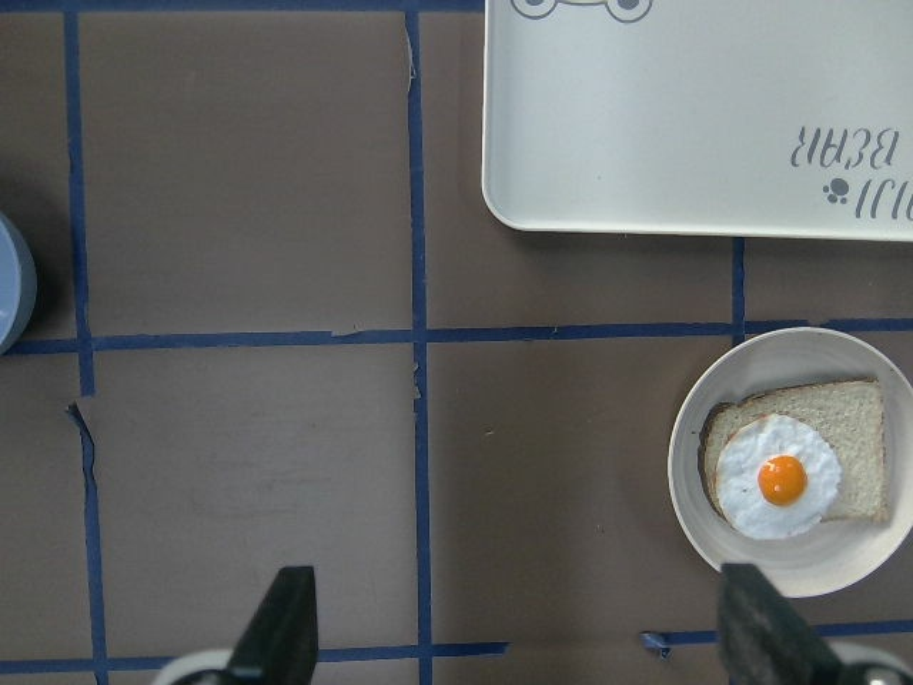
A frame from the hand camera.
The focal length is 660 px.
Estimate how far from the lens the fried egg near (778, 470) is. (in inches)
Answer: 18.5 inches
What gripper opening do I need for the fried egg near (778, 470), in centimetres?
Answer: 9.1 centimetres
